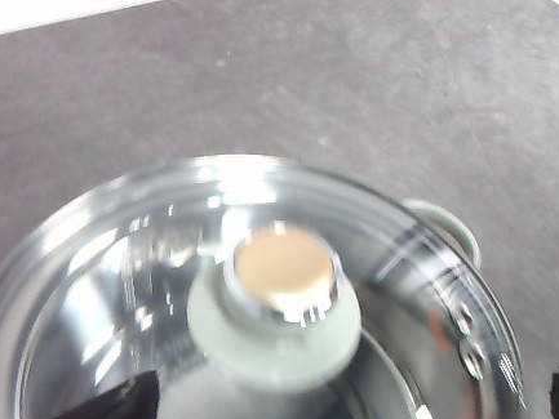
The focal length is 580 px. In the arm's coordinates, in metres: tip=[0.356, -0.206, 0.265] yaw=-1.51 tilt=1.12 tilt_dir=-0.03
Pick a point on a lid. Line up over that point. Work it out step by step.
Lid: at (332, 355)
Going straight down, the gripper lands: below the picture
Offset right in the picture ≈ 0.004 m
Offset up in the picture ≈ 0.065 m
Picture right, in the arm's axes = (cos(yaw), sin(yaw)) = (cos(-1.51), sin(-1.51)) = (0.061, -0.998)
Picture up, in the arm's axes = (-sin(yaw), cos(yaw)) = (0.998, 0.061)
Move = offset right * picture right + offset up * picture up = 0.004 * (0.061, -0.998) + 0.065 * (0.998, 0.061) = (0.065, 0.000) m
Goal = tip + move = (0.356, -0.206) + (0.065, 0.000) = (0.421, -0.206) m
Length of the move = sqrt(0.065^2 + 0.000^2) = 0.065 m
Lined up before the move (within 0.02 m)? 0.065 >= 0.02, so no
